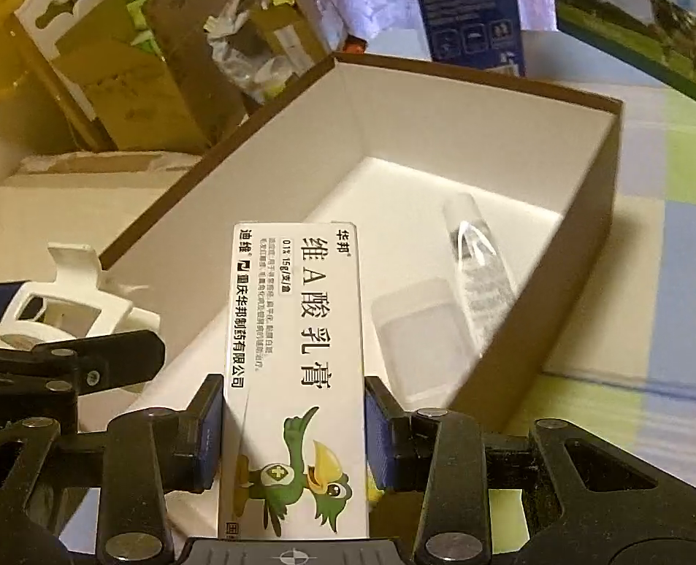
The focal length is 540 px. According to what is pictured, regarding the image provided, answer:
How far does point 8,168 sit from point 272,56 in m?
0.908

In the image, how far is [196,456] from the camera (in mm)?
93

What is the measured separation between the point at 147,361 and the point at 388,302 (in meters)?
0.243

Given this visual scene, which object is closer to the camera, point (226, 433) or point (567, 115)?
point (226, 433)

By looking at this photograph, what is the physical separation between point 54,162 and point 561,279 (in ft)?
4.649

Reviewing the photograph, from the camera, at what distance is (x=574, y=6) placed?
0.535 meters

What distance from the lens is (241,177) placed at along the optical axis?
1.323 ft

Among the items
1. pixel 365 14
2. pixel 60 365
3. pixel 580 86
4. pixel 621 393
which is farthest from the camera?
pixel 365 14

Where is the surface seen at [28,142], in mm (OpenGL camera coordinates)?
(-960, 418, -1410)

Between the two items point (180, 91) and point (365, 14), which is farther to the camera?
point (365, 14)

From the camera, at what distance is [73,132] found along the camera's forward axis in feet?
4.434

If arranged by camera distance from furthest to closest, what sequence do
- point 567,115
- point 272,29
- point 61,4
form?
1. point 61,4
2. point 272,29
3. point 567,115

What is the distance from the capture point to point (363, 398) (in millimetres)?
130

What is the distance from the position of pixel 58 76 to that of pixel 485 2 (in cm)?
112.4

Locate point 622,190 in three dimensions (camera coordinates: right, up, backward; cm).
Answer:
(23.0, 7.3, -41.1)

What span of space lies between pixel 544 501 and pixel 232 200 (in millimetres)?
363

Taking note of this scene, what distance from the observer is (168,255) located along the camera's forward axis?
1.224ft

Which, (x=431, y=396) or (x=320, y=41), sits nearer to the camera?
(x=431, y=396)

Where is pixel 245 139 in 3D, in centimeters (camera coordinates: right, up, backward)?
(-7.5, 10.7, -39.4)

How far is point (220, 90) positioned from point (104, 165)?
0.341 m

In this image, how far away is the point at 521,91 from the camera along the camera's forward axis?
350mm

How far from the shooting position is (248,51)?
1069 millimetres

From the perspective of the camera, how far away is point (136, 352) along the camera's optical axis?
0.576 ft
